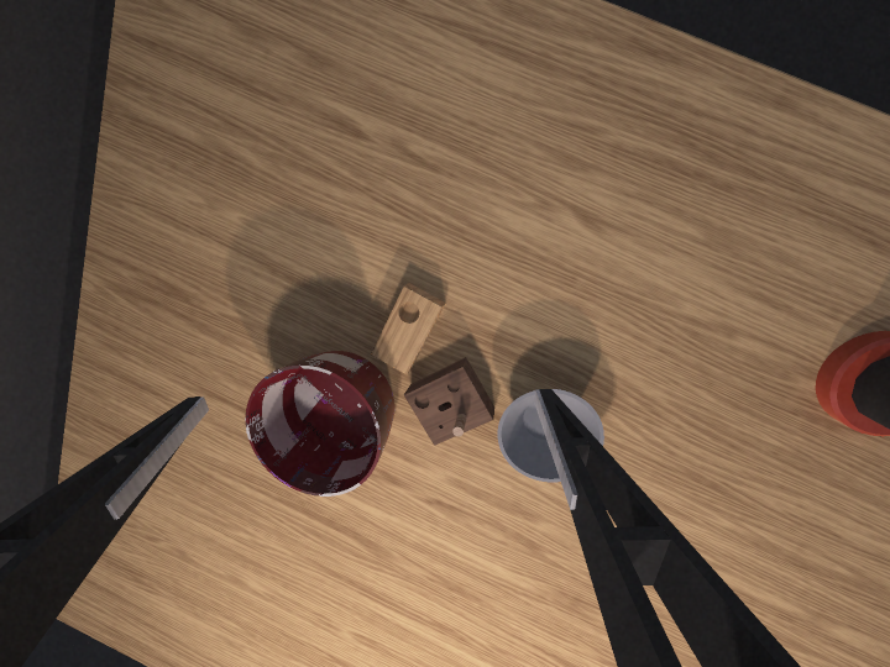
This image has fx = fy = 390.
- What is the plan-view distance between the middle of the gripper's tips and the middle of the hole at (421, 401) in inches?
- 4.9 inches
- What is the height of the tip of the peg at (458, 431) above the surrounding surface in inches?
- 1.1 inches
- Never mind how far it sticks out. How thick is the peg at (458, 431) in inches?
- 0.4 inches
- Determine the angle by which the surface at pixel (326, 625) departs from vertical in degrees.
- 90 deg
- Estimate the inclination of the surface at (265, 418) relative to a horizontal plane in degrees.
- 85 deg
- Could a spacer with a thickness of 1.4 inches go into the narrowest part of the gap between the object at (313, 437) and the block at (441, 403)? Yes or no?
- No
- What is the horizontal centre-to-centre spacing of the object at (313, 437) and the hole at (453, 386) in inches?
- 5.3 inches
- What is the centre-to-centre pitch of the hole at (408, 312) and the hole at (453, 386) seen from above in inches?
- 3.3 inches
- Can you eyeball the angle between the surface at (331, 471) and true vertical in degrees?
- 6 deg
